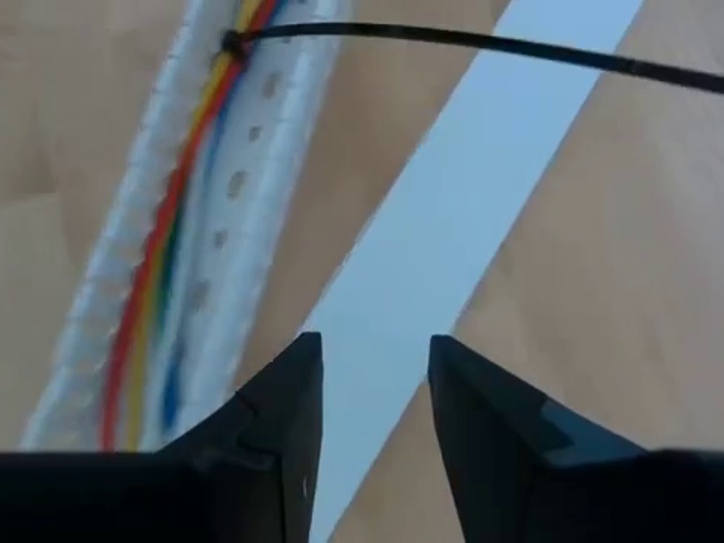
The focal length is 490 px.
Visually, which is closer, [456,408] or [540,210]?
[456,408]

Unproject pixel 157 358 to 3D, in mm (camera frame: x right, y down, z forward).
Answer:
(-87, 37, 202)

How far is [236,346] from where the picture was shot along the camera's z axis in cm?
20.4

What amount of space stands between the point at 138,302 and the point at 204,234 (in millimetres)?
41

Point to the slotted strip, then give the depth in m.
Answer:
(254, 196), 0.219 m

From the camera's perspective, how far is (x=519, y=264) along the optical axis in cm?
21.6

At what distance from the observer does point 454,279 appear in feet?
0.69

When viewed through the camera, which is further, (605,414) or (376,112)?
(376,112)

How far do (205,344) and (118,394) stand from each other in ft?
0.14

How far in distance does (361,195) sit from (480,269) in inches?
2.41

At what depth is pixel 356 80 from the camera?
0.764 feet

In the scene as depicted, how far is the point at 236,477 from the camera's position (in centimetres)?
4.3

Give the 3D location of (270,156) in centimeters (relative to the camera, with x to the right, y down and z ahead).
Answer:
(-4.2, -5.3, 22.3)

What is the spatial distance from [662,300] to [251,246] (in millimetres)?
178

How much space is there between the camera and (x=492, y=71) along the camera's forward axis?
23.5 centimetres

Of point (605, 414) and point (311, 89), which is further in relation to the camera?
point (311, 89)

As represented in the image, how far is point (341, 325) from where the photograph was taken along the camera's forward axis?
206mm

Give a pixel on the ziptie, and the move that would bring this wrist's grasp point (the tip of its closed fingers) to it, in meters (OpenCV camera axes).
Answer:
(519,52), offset (0.072, -0.123, 0.128)

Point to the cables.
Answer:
(165, 258)

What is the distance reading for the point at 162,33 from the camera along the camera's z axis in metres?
0.23
